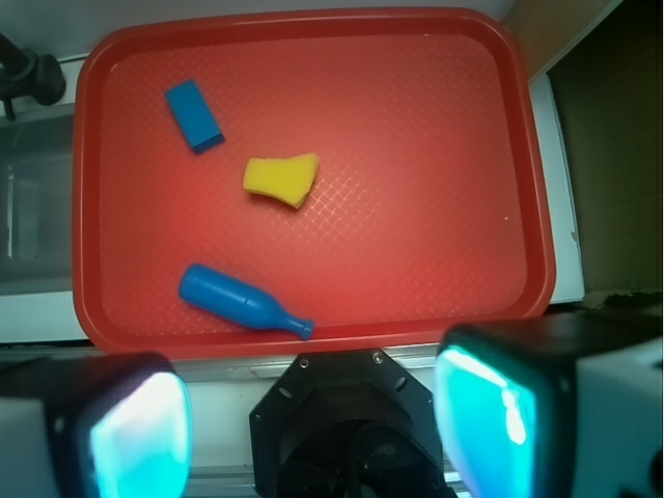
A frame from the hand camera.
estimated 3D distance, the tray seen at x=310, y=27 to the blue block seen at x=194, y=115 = 130 millimeters
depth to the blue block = 289 millimeters
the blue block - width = 29 millimeters
